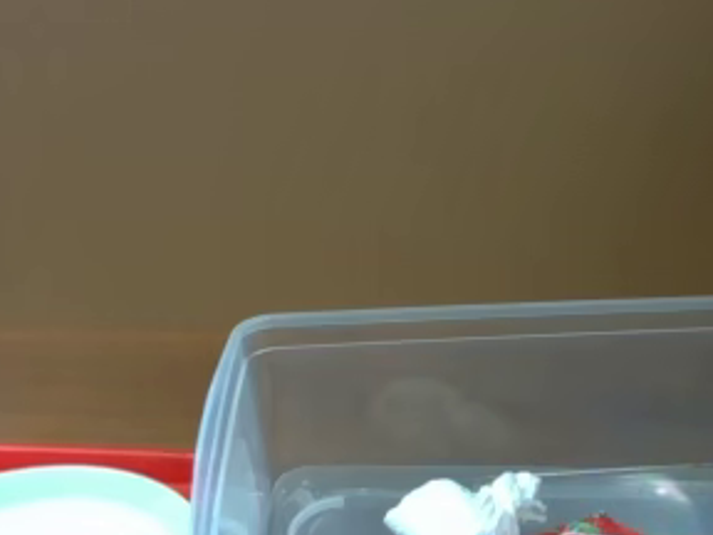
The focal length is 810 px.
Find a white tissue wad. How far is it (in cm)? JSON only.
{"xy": [454, 523], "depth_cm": 36.2}
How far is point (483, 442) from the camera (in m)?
0.42
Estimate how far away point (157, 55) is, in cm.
54.7
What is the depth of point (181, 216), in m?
0.59
